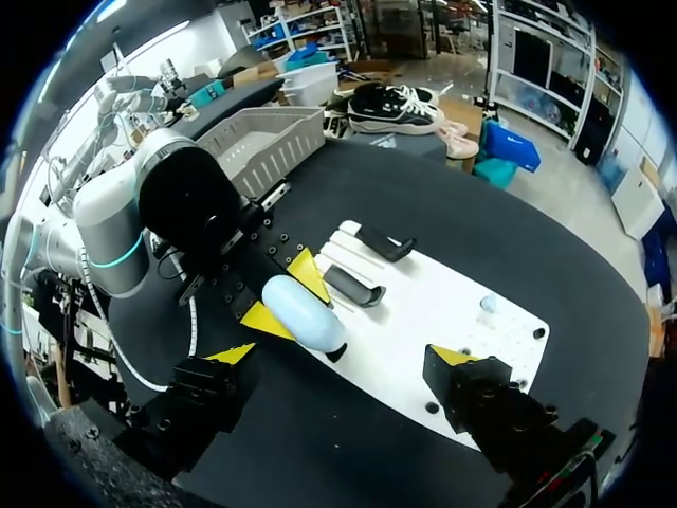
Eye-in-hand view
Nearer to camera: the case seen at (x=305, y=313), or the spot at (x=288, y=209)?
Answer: case seen at (x=305, y=313)
